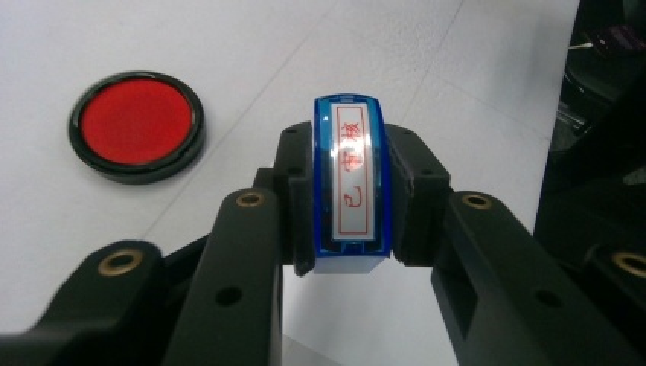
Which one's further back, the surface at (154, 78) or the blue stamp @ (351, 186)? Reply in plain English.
Of the pair the surface at (154, 78) and the blue stamp @ (351, 186), the one farther out is the surface at (154, 78).
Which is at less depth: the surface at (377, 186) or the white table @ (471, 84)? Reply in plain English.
Between the surface at (377, 186) and the white table @ (471, 84), the one that comes first in depth is the surface at (377, 186).
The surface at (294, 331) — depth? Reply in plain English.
Along the camera's viewing axis, the surface at (294, 331) is 16.1 centimeters out.
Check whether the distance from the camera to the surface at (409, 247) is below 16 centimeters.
Yes
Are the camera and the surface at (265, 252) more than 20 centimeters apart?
No
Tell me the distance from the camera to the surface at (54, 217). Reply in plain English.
The camera's distance to the surface at (54, 217) comes out to 16.3 centimeters.
